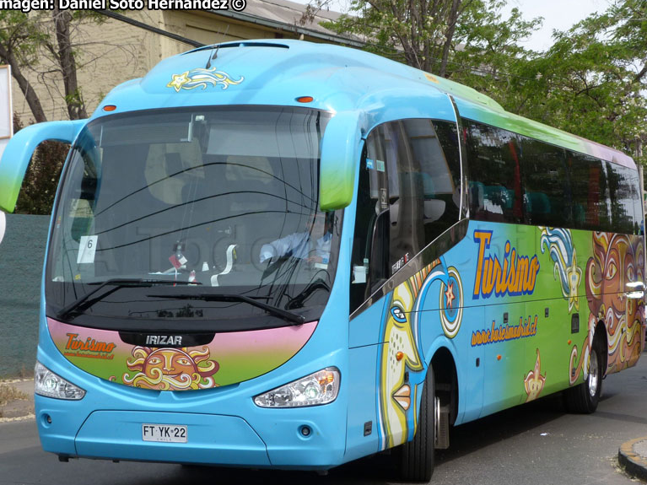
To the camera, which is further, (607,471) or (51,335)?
(607,471)

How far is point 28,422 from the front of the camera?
11723 mm

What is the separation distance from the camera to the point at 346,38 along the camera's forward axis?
2664cm

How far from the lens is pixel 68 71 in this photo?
20.8 meters

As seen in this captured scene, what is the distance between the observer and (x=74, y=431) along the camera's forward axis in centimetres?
668

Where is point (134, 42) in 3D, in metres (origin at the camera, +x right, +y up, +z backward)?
(-5.00, 5.29, -25.83)

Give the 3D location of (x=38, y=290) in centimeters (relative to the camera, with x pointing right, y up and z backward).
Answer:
(-472, -80, -1614)

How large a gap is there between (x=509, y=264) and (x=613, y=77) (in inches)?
870

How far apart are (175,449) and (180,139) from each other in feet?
7.19

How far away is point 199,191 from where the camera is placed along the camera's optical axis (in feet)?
22.4

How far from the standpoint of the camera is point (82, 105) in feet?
70.3

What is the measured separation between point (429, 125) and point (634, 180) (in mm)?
8193

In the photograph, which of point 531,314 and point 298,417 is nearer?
point 298,417

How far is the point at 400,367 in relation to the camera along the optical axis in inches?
293

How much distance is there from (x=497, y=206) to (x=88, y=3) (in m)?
12.7

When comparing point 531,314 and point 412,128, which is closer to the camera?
point 412,128

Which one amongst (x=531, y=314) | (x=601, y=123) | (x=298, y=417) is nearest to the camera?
(x=298, y=417)

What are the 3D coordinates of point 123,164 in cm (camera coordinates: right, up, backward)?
(-145, 56, -709)

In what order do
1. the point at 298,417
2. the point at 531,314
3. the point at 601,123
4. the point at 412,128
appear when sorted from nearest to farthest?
the point at 298,417 < the point at 412,128 < the point at 531,314 < the point at 601,123

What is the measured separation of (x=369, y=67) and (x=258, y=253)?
252 cm

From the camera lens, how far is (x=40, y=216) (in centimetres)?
1603

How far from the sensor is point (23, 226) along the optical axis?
15846mm

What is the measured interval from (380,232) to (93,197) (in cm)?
211
